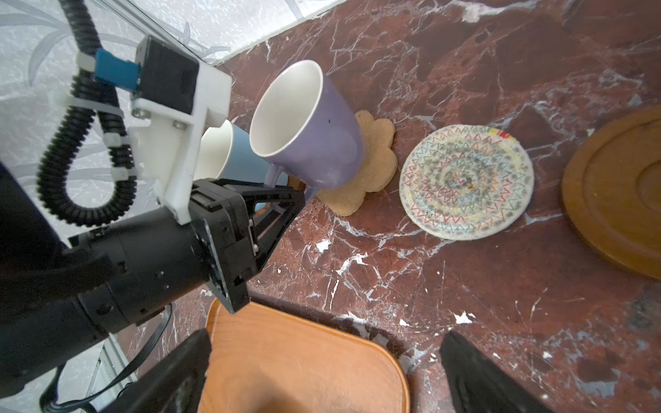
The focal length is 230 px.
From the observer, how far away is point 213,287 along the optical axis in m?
0.157

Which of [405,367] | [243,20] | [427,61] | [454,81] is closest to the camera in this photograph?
[405,367]

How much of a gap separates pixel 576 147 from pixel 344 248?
0.703 ft

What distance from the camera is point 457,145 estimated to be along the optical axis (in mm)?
230

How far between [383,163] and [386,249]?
3.55 inches

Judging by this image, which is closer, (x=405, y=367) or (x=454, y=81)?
(x=405, y=367)

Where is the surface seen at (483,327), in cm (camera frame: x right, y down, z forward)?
(12.1, 9.0, 19.0)

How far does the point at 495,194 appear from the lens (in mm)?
203

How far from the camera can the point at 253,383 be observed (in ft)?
0.961

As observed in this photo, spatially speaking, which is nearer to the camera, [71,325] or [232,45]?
[71,325]

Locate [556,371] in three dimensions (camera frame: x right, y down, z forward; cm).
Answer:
(15.3, 10.5, 16.4)

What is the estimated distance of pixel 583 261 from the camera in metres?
0.171

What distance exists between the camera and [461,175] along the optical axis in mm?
221

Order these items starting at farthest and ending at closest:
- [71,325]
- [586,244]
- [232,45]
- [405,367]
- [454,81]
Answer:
[232,45] → [454,81] → [405,367] → [586,244] → [71,325]

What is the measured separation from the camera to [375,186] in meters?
0.266

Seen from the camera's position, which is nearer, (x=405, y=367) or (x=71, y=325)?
(x=71, y=325)

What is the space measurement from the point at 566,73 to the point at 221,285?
0.309 m

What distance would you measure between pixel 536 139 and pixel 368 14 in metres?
0.283

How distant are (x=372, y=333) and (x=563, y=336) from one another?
5.59 inches

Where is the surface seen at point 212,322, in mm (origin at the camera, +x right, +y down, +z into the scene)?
(-187, 172, 361)

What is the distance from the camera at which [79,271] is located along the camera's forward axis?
0.321 feet

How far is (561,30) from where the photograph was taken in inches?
8.40

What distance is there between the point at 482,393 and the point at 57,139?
20.0 cm
